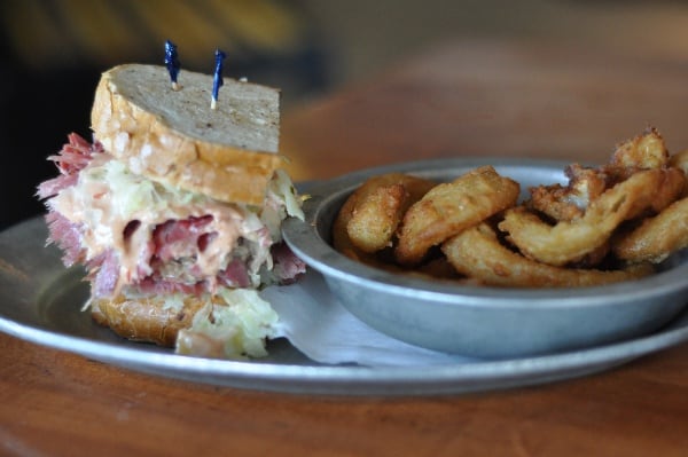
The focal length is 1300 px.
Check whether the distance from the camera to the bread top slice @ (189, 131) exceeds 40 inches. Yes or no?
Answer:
no
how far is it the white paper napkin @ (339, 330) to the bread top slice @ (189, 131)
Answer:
4.3 inches
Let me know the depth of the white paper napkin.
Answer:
21.7 inches
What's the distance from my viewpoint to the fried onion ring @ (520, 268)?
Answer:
20.3 inches
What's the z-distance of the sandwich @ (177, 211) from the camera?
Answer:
21.4 inches
